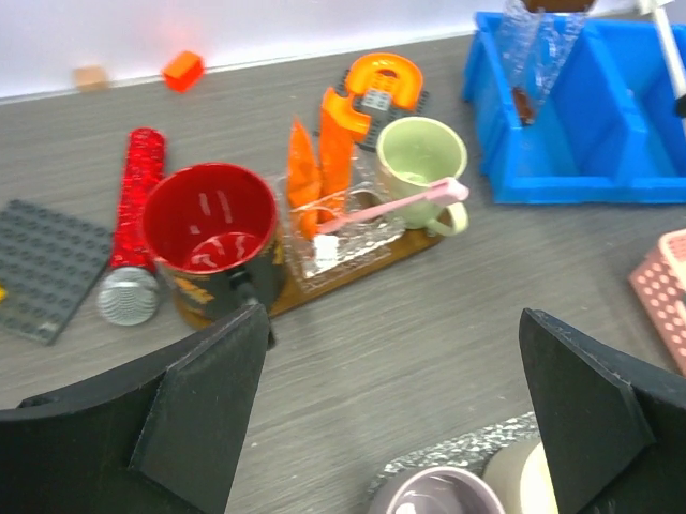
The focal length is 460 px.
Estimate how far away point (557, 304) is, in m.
0.52
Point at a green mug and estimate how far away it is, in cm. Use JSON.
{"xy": [420, 145], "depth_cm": 49.7}
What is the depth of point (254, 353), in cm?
13.6
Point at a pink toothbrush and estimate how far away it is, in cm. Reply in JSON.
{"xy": [445, 193], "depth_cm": 35.9}
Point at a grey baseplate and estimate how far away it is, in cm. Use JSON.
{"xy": [38, 248], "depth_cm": 46.1}
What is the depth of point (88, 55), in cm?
57.2
